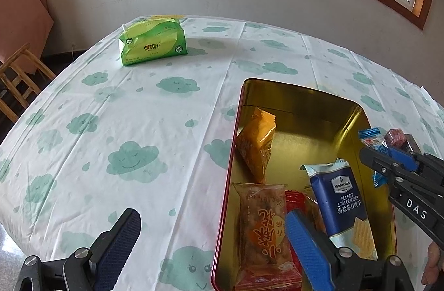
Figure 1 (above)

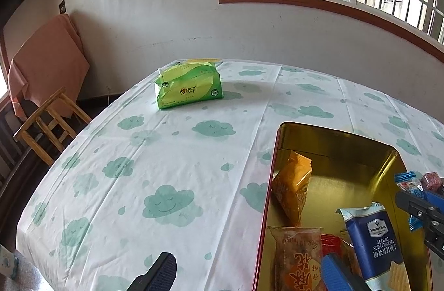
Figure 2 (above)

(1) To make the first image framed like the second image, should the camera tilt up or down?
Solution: Up
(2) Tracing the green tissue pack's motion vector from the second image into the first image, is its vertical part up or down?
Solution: Up
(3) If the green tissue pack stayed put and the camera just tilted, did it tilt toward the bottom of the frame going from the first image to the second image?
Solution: No
